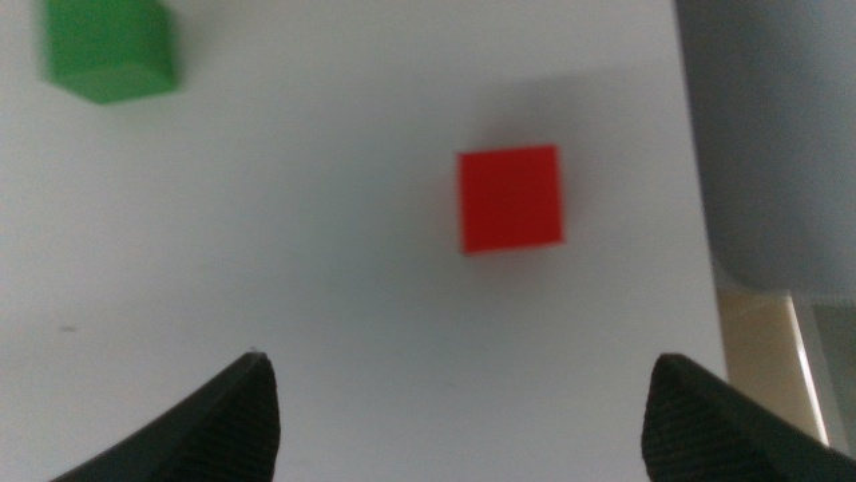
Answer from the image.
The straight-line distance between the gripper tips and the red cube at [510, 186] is 18.9 cm.
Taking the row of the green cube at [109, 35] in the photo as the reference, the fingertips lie below it.
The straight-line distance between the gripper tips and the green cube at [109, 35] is 28.0 cm.
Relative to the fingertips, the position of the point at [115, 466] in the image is lower.
